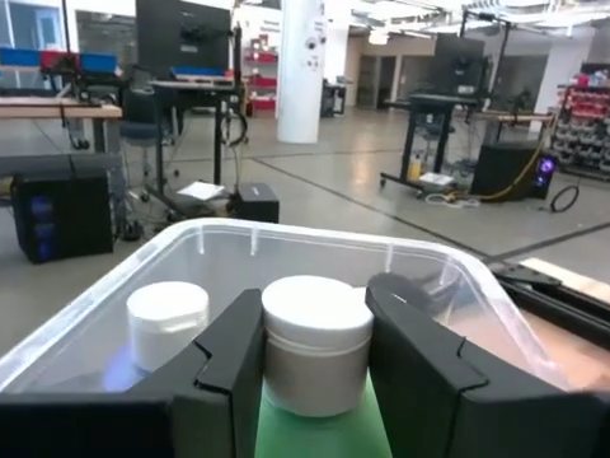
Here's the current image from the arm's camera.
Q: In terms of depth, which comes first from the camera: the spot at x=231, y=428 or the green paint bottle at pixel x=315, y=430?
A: The spot at x=231, y=428.
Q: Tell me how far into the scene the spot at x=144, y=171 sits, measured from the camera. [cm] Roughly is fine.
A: 354 cm.
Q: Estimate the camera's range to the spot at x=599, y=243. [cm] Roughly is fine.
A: 331 cm.
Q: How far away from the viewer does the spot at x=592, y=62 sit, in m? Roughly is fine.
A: 5.82 m.
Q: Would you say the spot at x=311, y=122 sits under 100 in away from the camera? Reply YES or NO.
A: NO.
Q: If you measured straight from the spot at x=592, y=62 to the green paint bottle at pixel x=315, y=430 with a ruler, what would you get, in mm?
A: 7295 mm.
